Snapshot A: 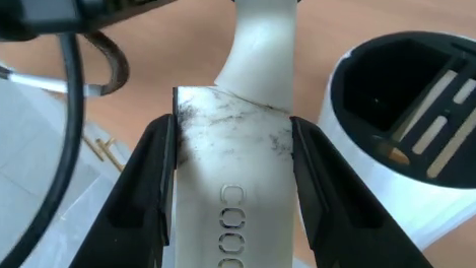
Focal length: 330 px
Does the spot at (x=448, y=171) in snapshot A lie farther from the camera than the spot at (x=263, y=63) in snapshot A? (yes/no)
yes
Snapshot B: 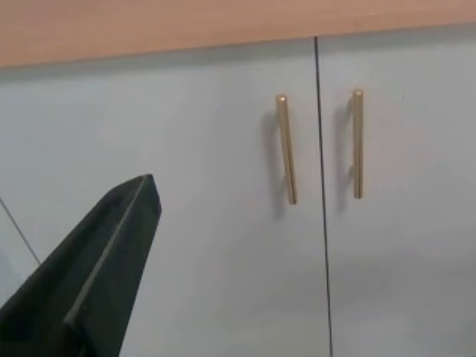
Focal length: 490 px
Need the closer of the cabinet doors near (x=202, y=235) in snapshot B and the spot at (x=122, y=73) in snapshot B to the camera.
the spot at (x=122, y=73) in snapshot B
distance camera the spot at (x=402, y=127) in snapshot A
25 centimetres
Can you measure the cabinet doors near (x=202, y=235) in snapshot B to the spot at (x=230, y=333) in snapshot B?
24 centimetres
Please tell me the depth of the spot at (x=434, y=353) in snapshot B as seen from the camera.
87 centimetres
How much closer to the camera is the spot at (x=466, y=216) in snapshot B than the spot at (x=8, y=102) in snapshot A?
21 centimetres
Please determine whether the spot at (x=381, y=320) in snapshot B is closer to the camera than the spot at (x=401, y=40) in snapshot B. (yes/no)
no
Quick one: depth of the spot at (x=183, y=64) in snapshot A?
61 centimetres
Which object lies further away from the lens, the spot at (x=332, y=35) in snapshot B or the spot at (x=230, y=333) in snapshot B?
the spot at (x=230, y=333) in snapshot B
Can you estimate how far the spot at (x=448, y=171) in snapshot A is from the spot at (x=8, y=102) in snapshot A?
100 centimetres
